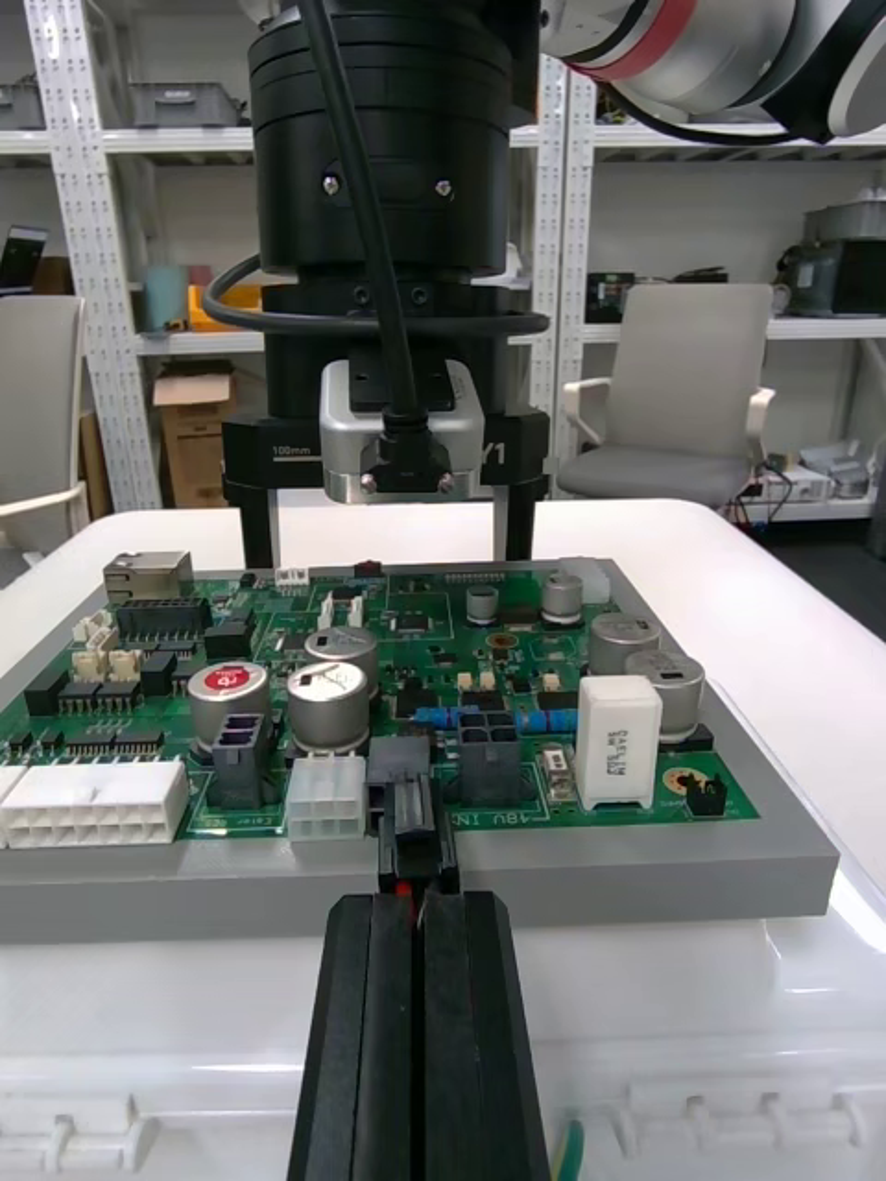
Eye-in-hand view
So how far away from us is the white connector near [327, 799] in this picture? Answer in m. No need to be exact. approximately 0.14 metres
